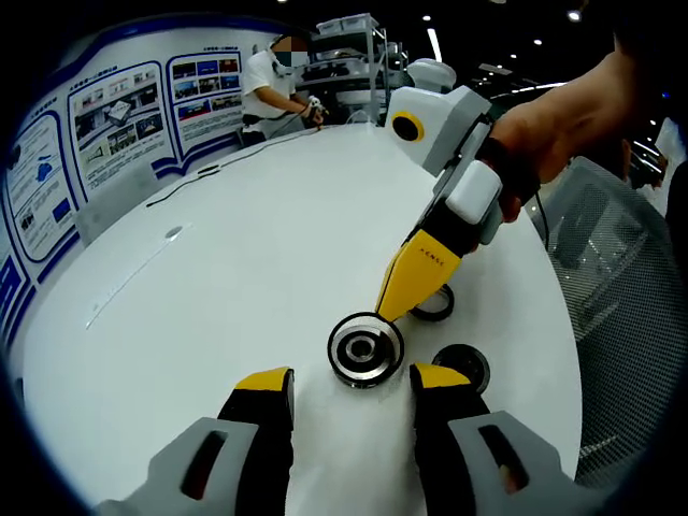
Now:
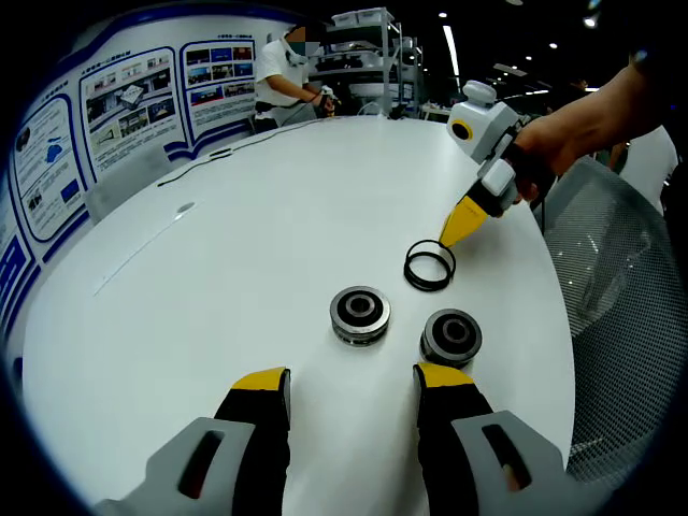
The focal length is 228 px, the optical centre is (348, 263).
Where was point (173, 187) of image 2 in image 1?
[162, 208]
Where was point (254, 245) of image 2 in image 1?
[246, 273]
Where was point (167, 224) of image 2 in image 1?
[158, 248]
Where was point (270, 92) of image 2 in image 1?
[258, 105]
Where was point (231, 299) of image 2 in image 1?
[226, 334]
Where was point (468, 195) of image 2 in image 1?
moved
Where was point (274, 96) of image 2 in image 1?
[262, 108]
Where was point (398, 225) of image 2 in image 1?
[394, 244]
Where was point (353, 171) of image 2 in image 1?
[344, 186]
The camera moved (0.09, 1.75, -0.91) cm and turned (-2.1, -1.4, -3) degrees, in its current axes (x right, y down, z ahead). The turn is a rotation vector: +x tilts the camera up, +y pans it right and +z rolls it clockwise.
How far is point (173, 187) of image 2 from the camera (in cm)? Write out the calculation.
In image 1: (162, 208)
Lens distortion: too large to triangulate
Depth by eye ~ 49.2 cm
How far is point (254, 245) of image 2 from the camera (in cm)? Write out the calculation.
In image 1: (246, 273)
Lens distortion: too large to triangulate
Depth by eye ~ 24.4 cm
